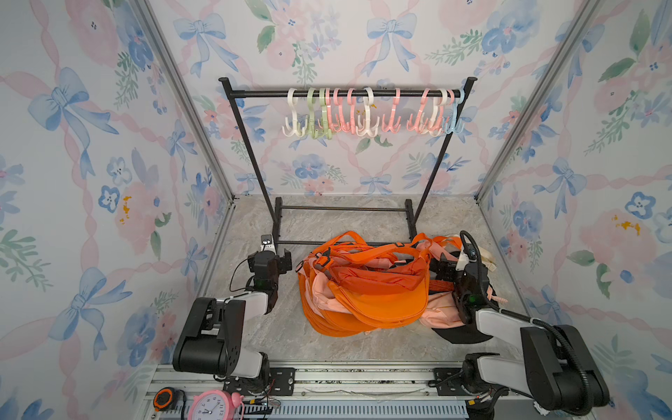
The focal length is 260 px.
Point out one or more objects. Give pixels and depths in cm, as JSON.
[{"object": "orange sling bag", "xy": [324, 325], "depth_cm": 83.2}, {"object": "white plastic hook", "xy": [368, 95], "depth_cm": 66.5}, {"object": "white plastic hook left end", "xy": [298, 128], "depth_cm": 73.5}, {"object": "green plastic hook", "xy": [312, 93], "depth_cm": 66.5}, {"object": "black metal garment rack", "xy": [294, 222], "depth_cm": 113.9}]
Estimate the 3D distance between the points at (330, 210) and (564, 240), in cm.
83.2
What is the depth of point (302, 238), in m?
1.088
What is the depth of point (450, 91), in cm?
67.1
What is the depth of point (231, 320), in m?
0.472
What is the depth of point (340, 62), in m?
0.837
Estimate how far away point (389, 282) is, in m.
0.716
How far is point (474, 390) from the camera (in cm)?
69.9
